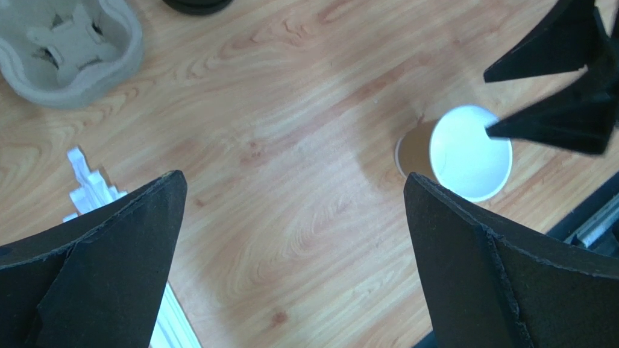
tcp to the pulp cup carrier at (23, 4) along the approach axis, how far 19.4 centimetres
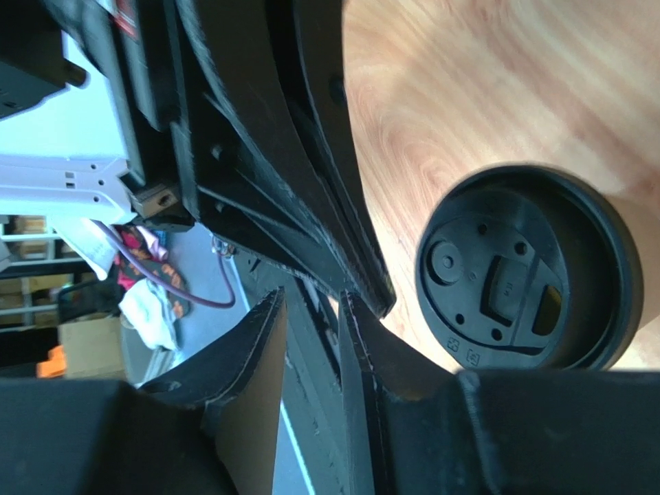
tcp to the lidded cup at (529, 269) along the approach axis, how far 0.9 centimetres
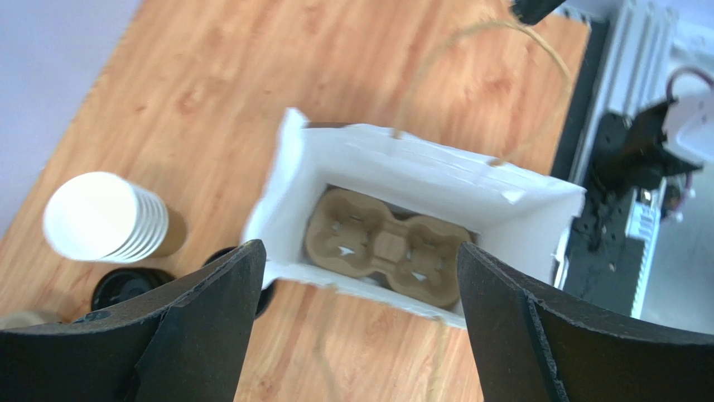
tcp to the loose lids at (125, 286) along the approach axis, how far 12.5 centimetres
